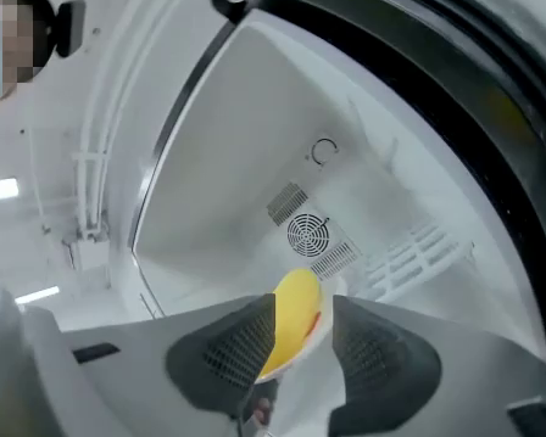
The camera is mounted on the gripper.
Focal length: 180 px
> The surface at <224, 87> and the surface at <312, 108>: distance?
The surface at <224, 87> and the surface at <312, 108> are 13.7 centimeters apart.
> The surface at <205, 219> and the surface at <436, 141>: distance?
The surface at <205, 219> and the surface at <436, 141> are 35.7 centimeters apart.
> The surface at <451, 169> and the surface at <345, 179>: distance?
The surface at <451, 169> and the surface at <345, 179> are 23.3 centimeters apart.
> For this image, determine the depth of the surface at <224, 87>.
The distance from the camera to the surface at <224, 87> is 14.9 centimeters.
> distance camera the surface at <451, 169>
The estimated depth of the surface at <451, 169> from the camera is 6.1 centimeters.
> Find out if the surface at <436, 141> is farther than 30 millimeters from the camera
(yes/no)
Yes.
